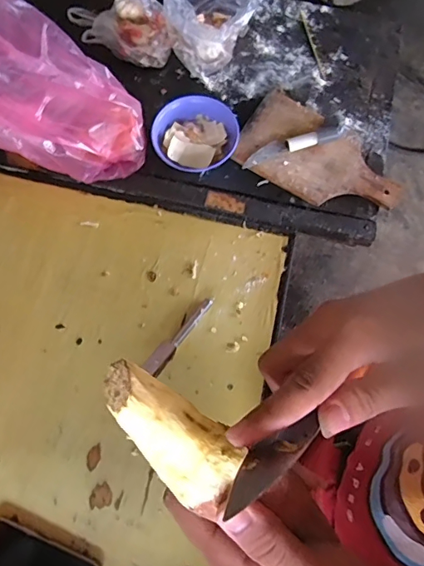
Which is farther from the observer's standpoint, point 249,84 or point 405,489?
point 249,84

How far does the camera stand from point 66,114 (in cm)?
72.0

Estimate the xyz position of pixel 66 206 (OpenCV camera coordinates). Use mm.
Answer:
(-256, -136, 813)

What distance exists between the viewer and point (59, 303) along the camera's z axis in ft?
2.52

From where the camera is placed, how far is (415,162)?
1.66 m

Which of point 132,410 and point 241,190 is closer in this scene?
point 132,410

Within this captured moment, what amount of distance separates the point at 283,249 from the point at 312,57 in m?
0.41

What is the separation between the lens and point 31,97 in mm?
690

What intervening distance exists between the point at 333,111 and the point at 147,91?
35.8 centimetres

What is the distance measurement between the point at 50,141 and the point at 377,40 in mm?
676

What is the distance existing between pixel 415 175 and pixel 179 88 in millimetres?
1105

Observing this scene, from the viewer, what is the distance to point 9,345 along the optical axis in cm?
74.4

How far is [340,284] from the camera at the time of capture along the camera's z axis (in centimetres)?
153.0

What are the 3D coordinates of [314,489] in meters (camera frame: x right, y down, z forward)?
(0.098, 0.197, 0.460)

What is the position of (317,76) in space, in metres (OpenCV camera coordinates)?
(0.204, -0.401, 0.885)

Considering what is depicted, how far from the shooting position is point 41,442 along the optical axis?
27.86 inches

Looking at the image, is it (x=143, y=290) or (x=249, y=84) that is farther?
(x=249, y=84)

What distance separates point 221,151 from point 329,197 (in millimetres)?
204

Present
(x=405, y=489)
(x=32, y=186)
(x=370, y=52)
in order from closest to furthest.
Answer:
(x=405, y=489) → (x=32, y=186) → (x=370, y=52)

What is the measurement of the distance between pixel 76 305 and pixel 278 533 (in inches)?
23.42

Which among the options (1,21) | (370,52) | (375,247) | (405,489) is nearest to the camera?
(405,489)

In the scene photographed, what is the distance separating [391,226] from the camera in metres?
1.58

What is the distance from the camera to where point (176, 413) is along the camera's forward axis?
0.786 feet
